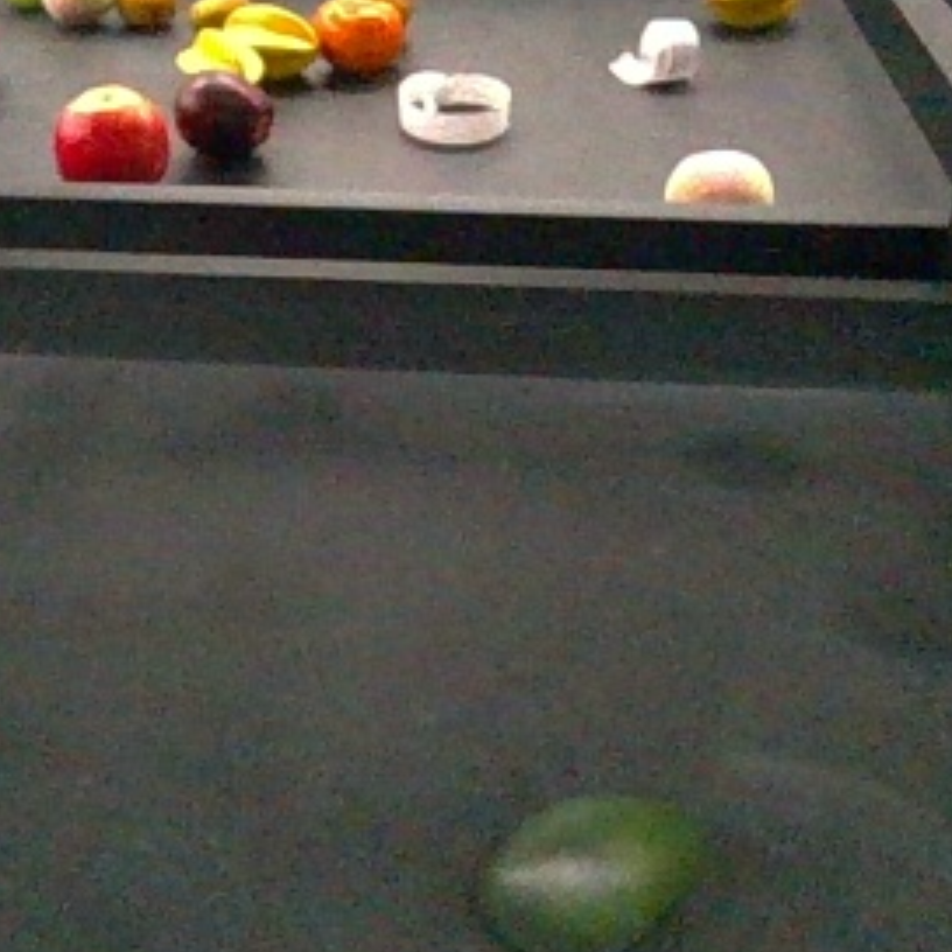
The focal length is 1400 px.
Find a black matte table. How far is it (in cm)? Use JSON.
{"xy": [274, 621], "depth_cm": 71.5}
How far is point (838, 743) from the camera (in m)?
0.633
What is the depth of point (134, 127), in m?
1.136
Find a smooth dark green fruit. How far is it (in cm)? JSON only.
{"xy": [596, 876], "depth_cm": 53.4}
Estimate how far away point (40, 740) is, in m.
0.653
